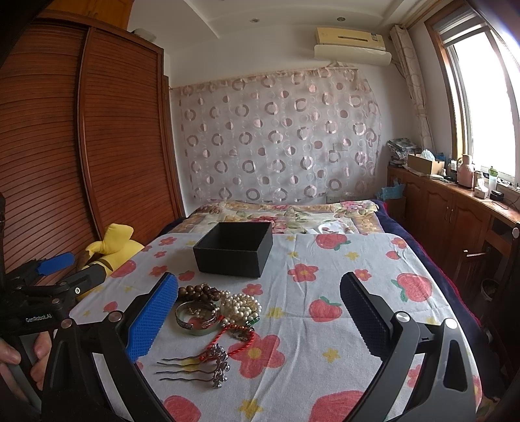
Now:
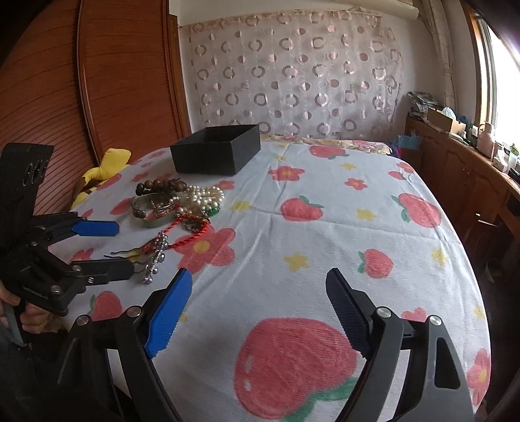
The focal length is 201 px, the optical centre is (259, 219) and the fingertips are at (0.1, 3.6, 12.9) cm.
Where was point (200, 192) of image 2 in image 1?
[237, 302]
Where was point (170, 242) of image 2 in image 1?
[226, 352]
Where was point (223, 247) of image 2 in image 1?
[273, 352]
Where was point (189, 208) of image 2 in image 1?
[231, 317]
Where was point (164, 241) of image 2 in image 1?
[224, 353]
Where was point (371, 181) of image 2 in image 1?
[372, 268]
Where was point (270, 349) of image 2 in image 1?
[328, 414]
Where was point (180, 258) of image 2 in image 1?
[239, 365]
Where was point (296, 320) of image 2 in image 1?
[340, 393]
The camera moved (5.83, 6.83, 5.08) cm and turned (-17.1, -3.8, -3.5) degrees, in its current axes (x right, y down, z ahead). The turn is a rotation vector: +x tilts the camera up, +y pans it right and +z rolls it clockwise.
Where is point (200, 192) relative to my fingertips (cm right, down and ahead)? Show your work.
Same point in image 1: (237, 302)
Lens distortion: small
Corrected for the turn = (237, 302) rotated by (17.1, 3.8, 3.5) degrees = (249, 237)
Parallax in x = 249 - 200 = 49 px
Pixels from centre = 249 - 259 = -10 px
Depth = (focal length * move right - pixels from centre * move ahead) / parallax = (201 * 5.83 - (-10) * 5.08) / 49 = (1171.83 - (-50.8)) / 49 = 1222.63 / 49 = 25.0 cm
Right of the camera ≈ -7.6 cm
Down from the camera ≈ -3.4 cm
Offset = (right, down, depth) - fingertips = (-7.6, -3.4, 25.0) - (0.1, 3.6, 12.9) = (-7.7, -7.0, 12.1) cm
Between the fingers? no
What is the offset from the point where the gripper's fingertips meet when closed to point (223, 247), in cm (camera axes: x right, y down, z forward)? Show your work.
Same point in image 1: (273, 352)
Lens distortion: noticeable, but triangulation still works here
Corrected for the turn = (273, 352) rotated by (17.1, 3.8, 3.5) degrees = (278, 279)
Parallax in x = 278 - 223 = 55 px
Pixels from centre = 278 - 259 = 19 px
Depth = (focal length * move right - pixels from centre * move ahead) / parallax = (201 * 5.83 - 19 * 5.08) / 55 = (1171.83 - 96.52) / 55 = 1075.31 / 55 = 19.6 cm
Right of the camera = (x - centre x) * depth / focal length = (223 - 259) * 19.6 / 201 = -3.5 cm
Down from the camera = (y - centre y) * depth / focal length = (247 - 219) * 19.6 / 201 = 2.7 cm
Offset = (right, down, depth) - fingertips = (-3.5, 2.7, 19.6) - (0.1, 3.6, 12.9) = (-3.6, -0.9, 6.7) cm
Between the fingers? no
